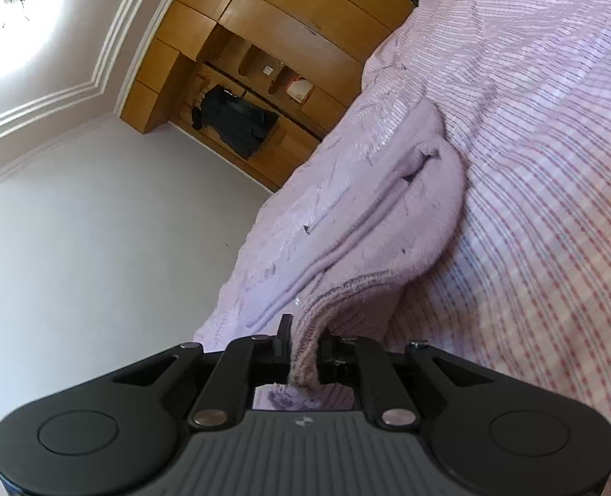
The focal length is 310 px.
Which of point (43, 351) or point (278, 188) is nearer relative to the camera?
point (43, 351)

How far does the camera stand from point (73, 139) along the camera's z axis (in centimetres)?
266.5

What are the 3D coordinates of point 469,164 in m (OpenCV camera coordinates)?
(0.138, -0.070, 0.238)

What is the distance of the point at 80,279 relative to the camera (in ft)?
6.279

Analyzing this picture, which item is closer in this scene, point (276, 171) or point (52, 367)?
point (52, 367)

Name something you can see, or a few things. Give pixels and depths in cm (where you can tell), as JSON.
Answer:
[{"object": "dark garment", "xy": [238, 123], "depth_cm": 360.0}, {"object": "cardigan", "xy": [349, 236]}]

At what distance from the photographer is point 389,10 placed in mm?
2327

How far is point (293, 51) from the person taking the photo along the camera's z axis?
2.700m

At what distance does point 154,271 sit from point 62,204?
106.7cm

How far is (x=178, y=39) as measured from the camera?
2.773 m

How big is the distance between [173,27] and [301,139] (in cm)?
207.8

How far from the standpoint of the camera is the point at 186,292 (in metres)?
2.460

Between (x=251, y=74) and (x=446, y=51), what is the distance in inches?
138.90

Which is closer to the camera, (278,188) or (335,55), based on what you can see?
(335,55)

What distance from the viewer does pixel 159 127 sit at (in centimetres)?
379.3

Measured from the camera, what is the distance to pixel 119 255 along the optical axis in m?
2.272

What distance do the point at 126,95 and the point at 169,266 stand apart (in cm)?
242.7

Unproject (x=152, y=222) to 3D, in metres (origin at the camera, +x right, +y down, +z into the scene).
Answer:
(-1.414, -0.239, 2.715)
